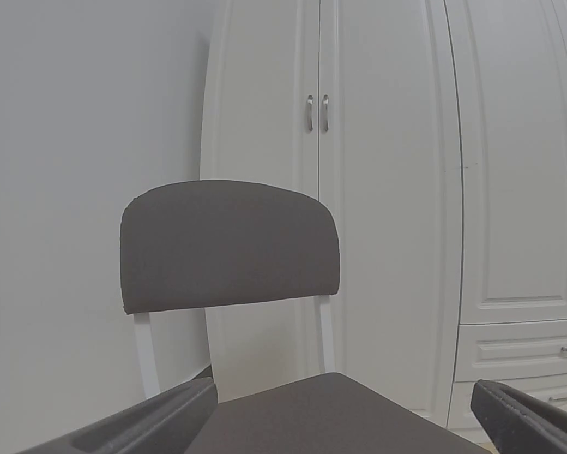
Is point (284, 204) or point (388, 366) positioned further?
point (388, 366)

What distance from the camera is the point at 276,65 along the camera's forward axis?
838 mm

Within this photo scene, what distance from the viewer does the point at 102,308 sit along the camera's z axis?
770 millimetres

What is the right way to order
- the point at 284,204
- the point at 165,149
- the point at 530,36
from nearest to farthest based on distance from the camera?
the point at 284,204 < the point at 530,36 < the point at 165,149

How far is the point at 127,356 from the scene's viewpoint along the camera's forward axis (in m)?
0.822

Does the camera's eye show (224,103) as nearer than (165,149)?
Yes

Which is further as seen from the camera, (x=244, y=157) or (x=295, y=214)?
(x=244, y=157)

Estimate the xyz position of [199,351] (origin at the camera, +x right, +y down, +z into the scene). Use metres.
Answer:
(-0.373, 0.518, 1.141)

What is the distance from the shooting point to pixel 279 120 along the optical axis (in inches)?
32.76

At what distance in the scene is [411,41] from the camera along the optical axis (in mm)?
695

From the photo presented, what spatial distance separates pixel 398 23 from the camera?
27.83 inches

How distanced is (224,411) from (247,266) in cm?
23.7

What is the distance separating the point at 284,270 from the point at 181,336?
783 mm

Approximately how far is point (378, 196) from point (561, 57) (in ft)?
2.490

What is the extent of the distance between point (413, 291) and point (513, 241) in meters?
0.319

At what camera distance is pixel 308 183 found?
803mm

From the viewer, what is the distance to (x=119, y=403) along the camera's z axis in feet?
2.461

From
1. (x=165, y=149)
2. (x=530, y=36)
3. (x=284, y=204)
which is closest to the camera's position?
(x=284, y=204)

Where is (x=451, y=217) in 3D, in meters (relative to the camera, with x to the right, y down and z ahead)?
(0.444, -0.029, 0.666)

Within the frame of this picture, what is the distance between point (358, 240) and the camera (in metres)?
0.754

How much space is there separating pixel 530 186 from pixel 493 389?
812 millimetres

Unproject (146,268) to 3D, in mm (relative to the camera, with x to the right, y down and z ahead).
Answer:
(-202, 57, 402)

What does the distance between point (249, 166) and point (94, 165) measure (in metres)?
0.466
